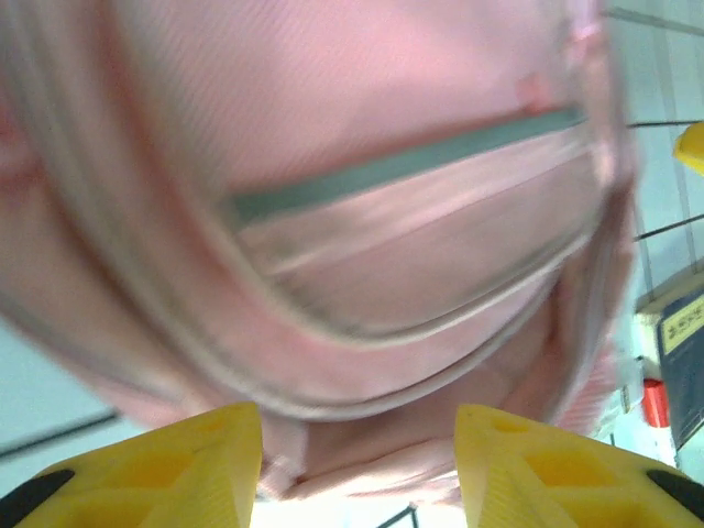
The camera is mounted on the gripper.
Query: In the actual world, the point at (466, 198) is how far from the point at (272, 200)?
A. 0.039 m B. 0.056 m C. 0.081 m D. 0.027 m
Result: C
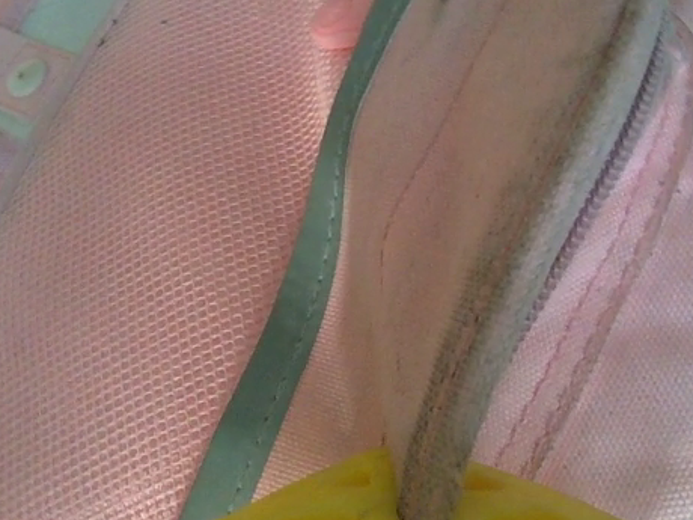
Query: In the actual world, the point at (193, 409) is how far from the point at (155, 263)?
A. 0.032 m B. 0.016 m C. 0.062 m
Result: A
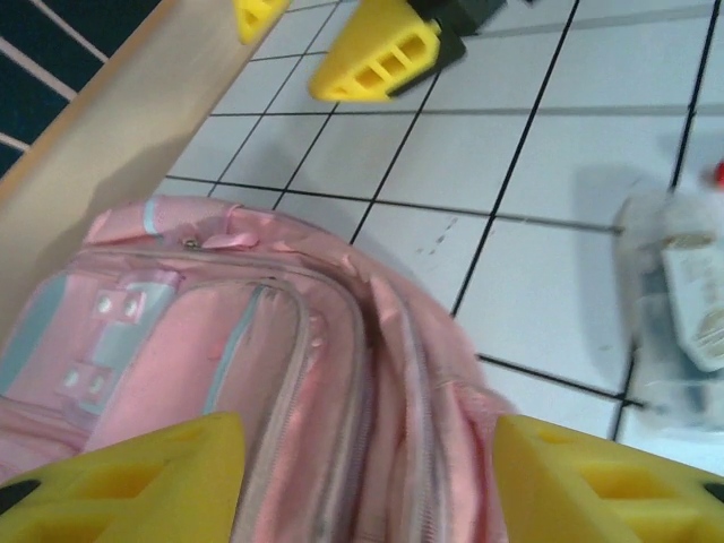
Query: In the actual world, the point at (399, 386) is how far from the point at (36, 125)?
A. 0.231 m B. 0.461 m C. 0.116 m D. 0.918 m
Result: B
